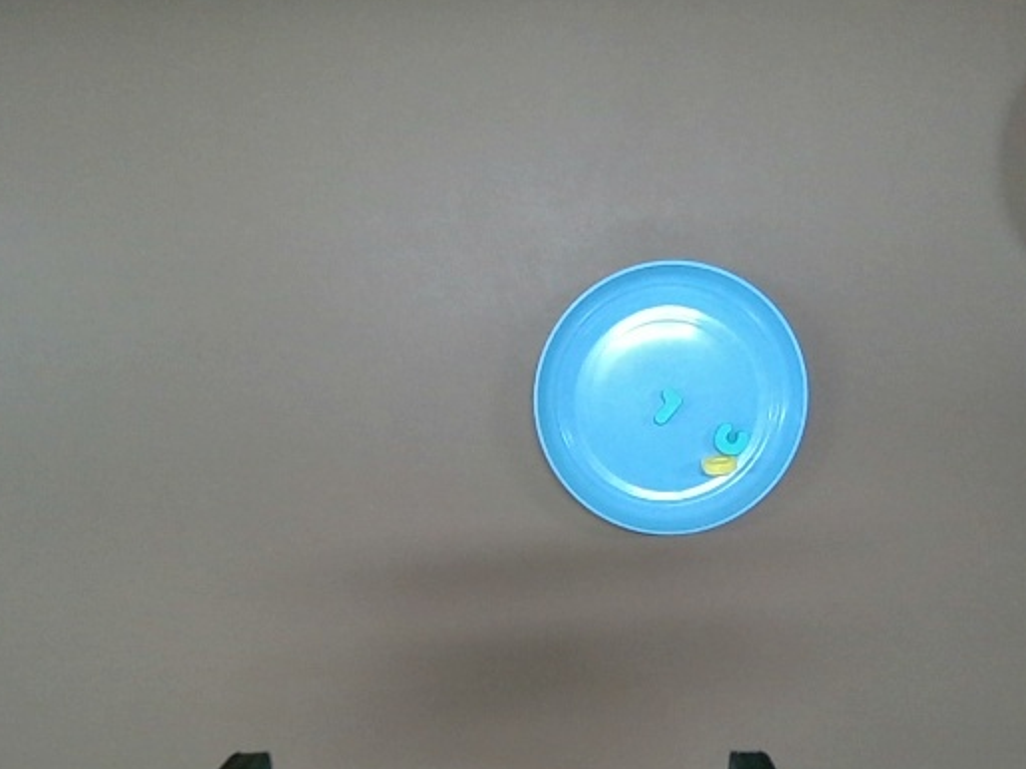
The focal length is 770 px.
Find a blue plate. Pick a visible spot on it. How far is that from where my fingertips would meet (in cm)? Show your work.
Where the fingertips would meet: at (503, 768), depth ≈ 16.4 cm
Blue plate: at (672, 369), depth ≈ 57.3 cm
Ahead = object depth − fingertip depth = 57.3 − 16.4 = 40.9 cm
Right of the fingertips ≈ 9.9 cm
Down from the fingertips ≈ -14.2 cm
Straight-line distance = √(ahead² + right² + down²) = √(40.9² + 9.9² + (-14.2)²) = 44.4 cm
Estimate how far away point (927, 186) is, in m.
0.56
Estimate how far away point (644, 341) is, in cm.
57.0
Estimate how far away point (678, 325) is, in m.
0.57
